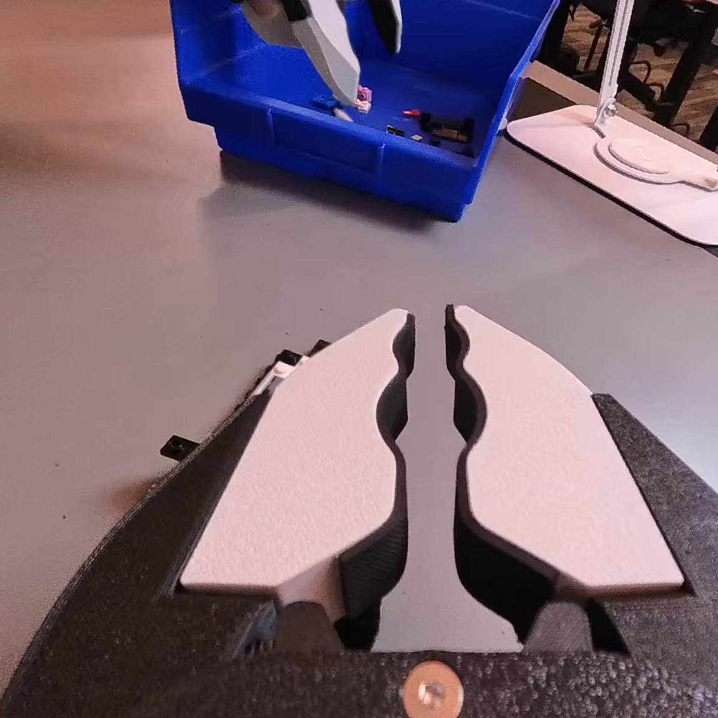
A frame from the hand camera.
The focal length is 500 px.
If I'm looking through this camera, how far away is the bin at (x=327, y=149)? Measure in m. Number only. 0.326
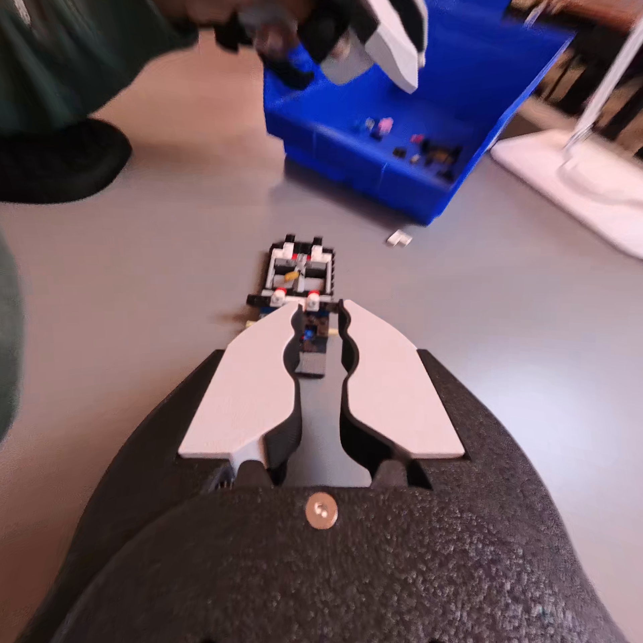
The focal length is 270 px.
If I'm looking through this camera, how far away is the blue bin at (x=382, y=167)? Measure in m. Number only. 0.234
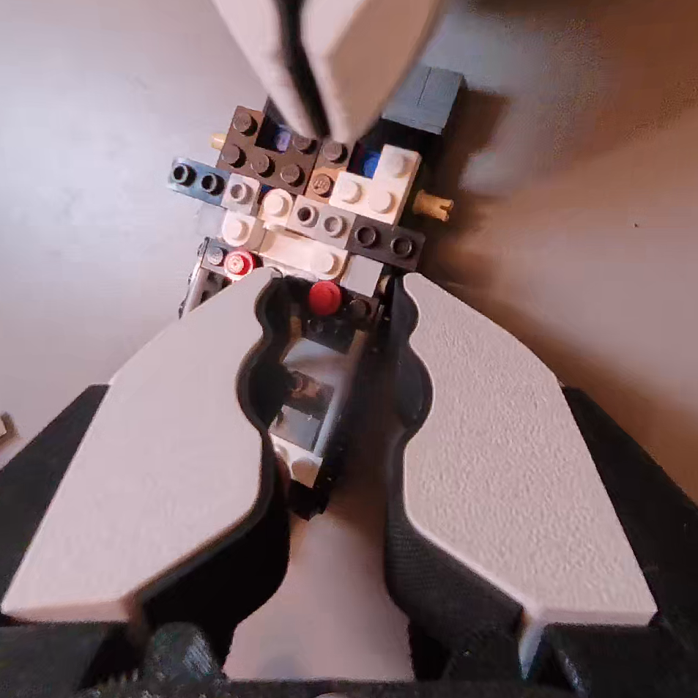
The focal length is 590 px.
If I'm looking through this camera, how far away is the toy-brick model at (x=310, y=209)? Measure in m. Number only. 0.132
